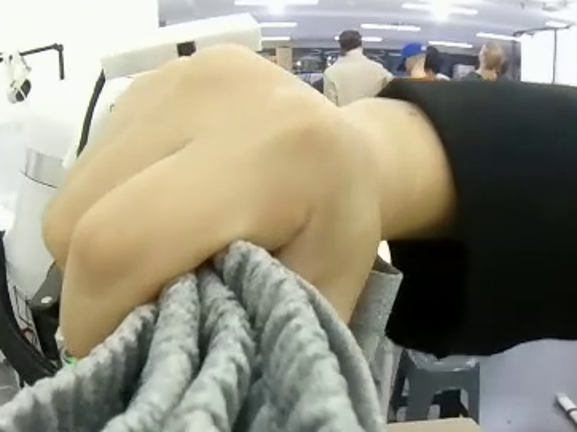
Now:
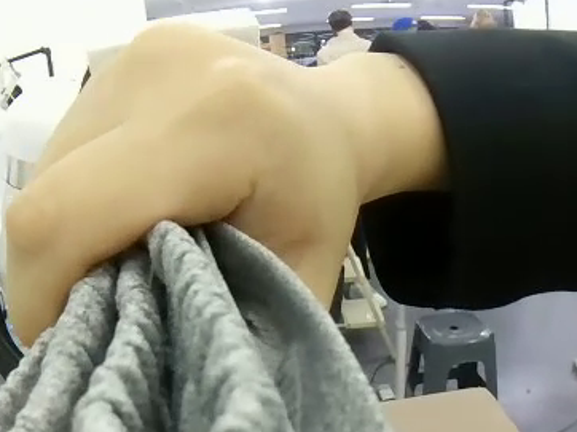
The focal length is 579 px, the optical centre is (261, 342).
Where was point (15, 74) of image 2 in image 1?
[25, 68]
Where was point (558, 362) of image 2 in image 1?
[540, 395]
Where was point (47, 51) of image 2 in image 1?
[59, 48]
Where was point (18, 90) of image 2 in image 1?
[27, 84]
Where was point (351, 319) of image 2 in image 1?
hidden
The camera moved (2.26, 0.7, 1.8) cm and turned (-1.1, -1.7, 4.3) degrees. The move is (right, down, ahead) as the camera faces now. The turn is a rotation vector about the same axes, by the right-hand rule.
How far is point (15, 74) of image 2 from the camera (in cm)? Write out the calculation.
Same point in image 1: (25, 68)
Lens distortion: too large to triangulate
Depth by eye ≈ 214.5 cm
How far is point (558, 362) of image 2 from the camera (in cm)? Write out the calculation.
Same point in image 1: (540, 395)
Lens distortion: too large to triangulate
Depth by eye ≈ 243.4 cm
